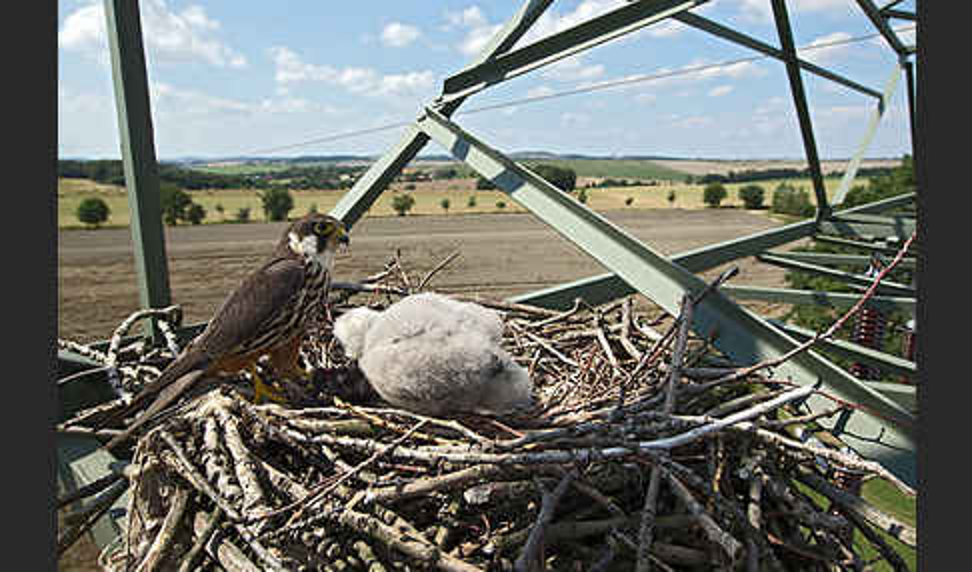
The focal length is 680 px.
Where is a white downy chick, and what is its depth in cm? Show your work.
Pixel: (435, 357)
Endpoints: (335, 325), (531, 387)
Apparent span = sqrt((531 - 335)^2 + (387 - 325)^2) = 206 px
Physical span: about 18.4 cm
Distance from the camera = focal length * physical span / apparent span = 680 * 18.4 / 206 = 60.7 cm
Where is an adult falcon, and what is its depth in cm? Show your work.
Pixel: (255, 319)
Endpoints: (107, 447), (347, 231)
Apparent span = sqrt((347 - 107)^2 + (447 - 231)^2) = 323 px
Physical span: about 29.6 cm
Distance from the camera = focal length * physical span / apparent span = 680 * 29.6 / 323 = 62.3 cm
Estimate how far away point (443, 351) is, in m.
0.608
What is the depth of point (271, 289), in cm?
62.8
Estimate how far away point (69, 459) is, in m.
0.591
